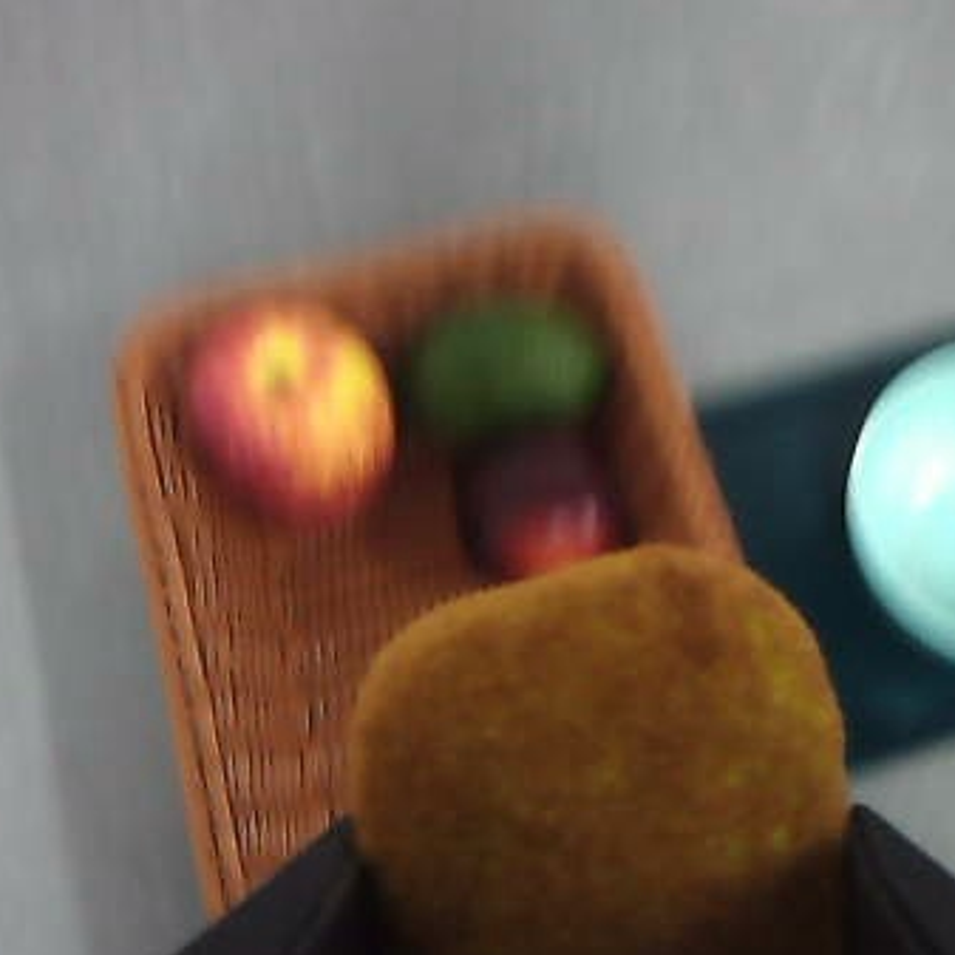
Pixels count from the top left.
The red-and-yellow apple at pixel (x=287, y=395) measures 3 inches across.
